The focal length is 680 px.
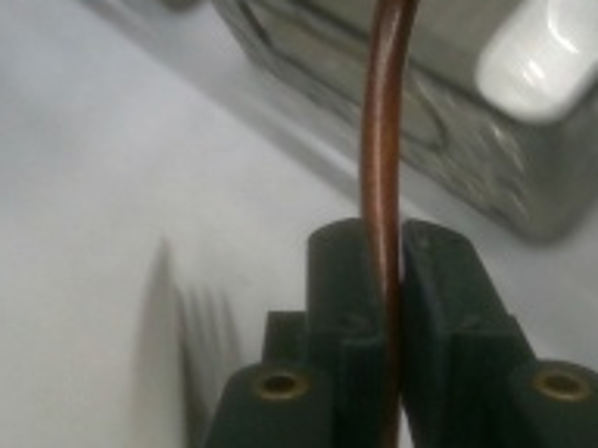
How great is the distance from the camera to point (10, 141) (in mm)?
310

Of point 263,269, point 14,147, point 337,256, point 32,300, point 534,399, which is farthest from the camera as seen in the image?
point 14,147

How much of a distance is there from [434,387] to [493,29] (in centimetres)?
19.8

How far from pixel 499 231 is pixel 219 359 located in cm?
10.3

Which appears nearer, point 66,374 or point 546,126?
point 546,126

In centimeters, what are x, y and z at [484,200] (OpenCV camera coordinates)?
(5.7, -0.7, 20.5)

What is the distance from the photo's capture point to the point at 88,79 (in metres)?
0.309

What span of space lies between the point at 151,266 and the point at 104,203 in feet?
0.128

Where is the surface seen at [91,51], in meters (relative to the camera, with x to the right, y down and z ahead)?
(-0.095, -0.079, 0.315)

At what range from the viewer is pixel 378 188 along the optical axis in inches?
3.46

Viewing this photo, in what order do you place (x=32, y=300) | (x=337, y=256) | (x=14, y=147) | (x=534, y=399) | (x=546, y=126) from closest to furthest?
1. (x=534, y=399)
2. (x=337, y=256)
3. (x=546, y=126)
4. (x=32, y=300)
5. (x=14, y=147)

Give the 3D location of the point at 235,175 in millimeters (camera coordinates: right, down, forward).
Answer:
(-24, -18, 260)

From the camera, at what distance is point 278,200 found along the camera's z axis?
9.82 inches

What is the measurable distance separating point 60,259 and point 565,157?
197mm

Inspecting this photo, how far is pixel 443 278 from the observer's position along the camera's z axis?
84 millimetres

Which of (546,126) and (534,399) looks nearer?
(534,399)

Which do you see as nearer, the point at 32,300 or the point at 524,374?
the point at 524,374

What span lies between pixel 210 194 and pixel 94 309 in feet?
0.201

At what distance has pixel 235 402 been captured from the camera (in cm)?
6.7

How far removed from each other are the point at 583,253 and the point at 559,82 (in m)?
0.057

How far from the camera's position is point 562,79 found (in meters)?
0.217

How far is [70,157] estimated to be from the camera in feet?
0.962

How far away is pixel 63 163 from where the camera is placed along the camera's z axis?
0.294 m
